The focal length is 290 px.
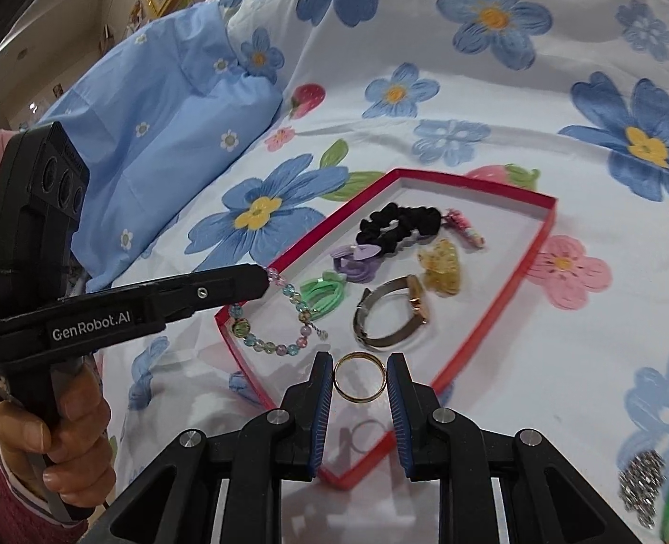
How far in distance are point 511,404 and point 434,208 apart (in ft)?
0.644

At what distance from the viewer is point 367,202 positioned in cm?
34.9

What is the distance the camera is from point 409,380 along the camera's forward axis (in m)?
0.096

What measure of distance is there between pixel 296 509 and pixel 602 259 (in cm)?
29.8

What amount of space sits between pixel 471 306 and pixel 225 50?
2.923 feet

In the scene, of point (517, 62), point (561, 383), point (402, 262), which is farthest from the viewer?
point (517, 62)

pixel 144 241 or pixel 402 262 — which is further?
pixel 144 241

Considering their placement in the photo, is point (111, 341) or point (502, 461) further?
point (111, 341)

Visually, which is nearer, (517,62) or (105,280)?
(517,62)

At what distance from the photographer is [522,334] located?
167 millimetres

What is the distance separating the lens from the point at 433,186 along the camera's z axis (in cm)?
32.4

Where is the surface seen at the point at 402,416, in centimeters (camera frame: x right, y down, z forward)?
(2.0, 4.4, 8.0)

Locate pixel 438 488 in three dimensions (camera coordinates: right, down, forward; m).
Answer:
(0.055, 0.120, 0.122)

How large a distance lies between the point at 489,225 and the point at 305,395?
0.243m

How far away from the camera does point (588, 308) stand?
15.3 cm

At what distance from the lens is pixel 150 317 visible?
0.094m

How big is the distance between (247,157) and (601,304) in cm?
65.1

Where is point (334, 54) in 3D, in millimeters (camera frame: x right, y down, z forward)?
(-9, -445, 477)

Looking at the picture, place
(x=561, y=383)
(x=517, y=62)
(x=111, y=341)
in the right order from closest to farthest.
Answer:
(x=111, y=341)
(x=561, y=383)
(x=517, y=62)

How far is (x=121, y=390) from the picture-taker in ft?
0.933

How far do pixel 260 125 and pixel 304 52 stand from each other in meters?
0.208

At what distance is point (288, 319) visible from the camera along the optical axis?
0.270 meters

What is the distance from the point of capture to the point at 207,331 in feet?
0.940
